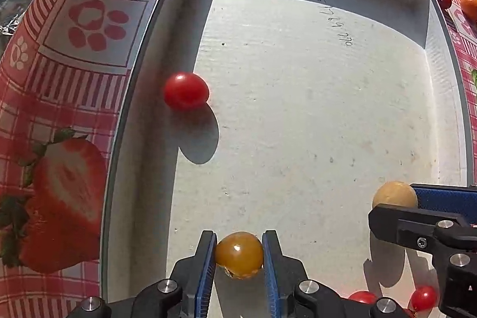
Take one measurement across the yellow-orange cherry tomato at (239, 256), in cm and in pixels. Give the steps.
Real size ≈ 2.2 cm
Endpoints: (239, 231), (239, 279)
Size in the image = 279 − 231 = 48 px
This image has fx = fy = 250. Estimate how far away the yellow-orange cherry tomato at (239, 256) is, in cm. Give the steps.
Distance = focal length × real size ÷ size in the image = 250 × 2.2 ÷ 48 = 11.5 cm
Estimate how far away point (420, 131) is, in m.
0.148
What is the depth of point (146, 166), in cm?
13.5
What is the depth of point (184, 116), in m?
0.140
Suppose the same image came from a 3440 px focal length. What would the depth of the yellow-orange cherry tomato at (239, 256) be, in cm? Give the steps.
Distance = focal length × real size ÷ size in the image = 3440 × 2.2 ÷ 48 = 157.7 cm
